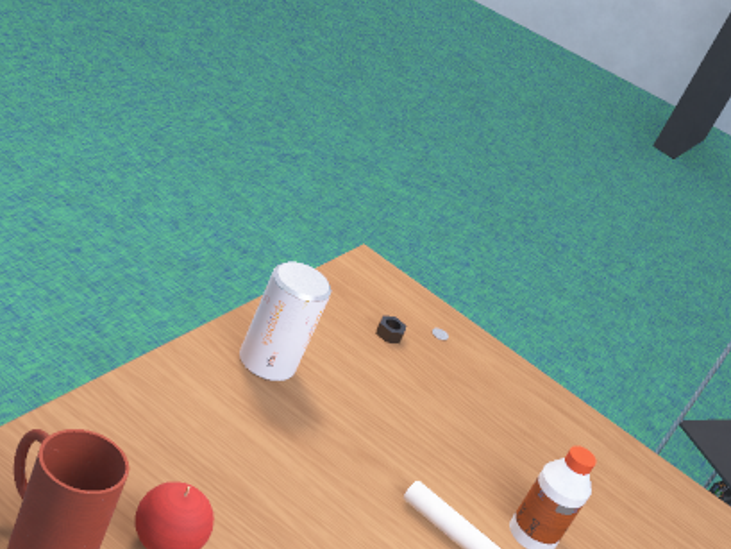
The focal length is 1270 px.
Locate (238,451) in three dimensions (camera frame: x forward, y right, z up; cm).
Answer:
(129.1, -12.9, -18.0)

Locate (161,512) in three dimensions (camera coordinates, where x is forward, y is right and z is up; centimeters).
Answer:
(110.5, -17.7, -20.7)

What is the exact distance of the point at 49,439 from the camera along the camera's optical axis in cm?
104.2

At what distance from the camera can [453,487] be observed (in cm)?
137.4

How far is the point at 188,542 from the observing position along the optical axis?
1109 mm

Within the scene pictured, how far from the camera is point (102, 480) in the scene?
1084mm

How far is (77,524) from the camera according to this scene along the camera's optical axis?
1028mm

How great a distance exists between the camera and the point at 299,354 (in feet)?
4.576

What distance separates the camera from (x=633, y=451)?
156.6cm

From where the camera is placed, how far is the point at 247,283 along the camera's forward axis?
2.655m

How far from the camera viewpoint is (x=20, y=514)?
1.054 metres
